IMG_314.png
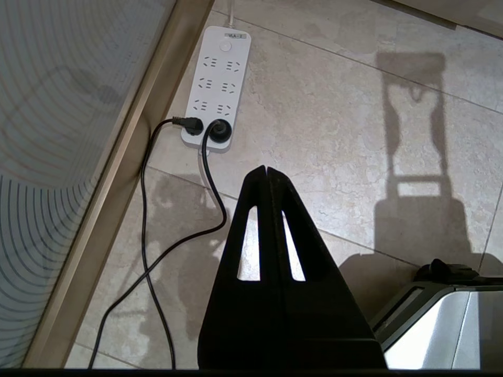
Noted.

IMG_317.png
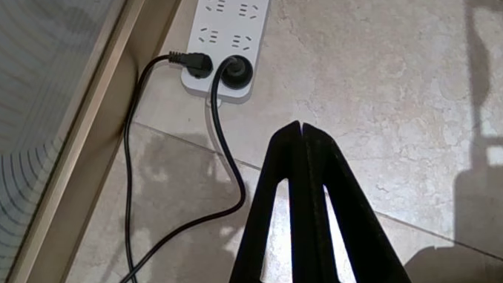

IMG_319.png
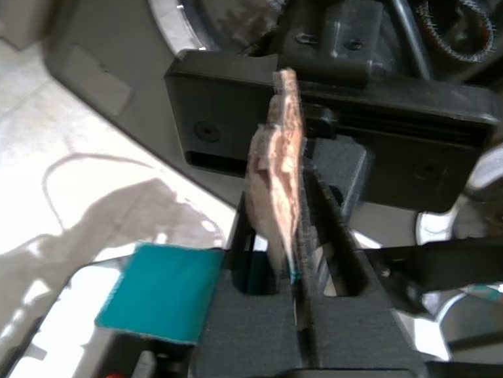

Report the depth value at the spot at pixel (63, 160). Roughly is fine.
38 inches

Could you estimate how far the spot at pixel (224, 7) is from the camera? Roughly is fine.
30 inches

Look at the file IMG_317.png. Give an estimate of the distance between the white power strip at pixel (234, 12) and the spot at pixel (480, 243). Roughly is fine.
17 inches

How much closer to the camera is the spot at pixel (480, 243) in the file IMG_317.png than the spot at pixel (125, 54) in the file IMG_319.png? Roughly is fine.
10 inches

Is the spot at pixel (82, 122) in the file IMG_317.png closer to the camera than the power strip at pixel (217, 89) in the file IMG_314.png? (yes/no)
yes

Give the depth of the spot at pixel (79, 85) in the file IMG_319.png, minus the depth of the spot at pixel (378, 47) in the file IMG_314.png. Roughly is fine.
12 inches

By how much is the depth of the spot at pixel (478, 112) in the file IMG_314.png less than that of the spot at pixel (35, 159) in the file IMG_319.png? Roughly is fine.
10 inches

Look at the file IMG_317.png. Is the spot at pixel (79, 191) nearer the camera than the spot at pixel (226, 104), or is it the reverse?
the spot at pixel (79, 191)

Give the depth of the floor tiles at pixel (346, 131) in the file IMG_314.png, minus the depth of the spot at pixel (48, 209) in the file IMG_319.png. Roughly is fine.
-9 inches

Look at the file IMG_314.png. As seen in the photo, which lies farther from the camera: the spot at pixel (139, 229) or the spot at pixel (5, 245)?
the spot at pixel (139, 229)

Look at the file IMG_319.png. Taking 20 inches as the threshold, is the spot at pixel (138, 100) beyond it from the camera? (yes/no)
yes

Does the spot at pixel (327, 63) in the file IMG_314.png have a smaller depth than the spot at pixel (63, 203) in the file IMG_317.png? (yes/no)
no

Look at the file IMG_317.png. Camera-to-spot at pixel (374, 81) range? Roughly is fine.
25 inches

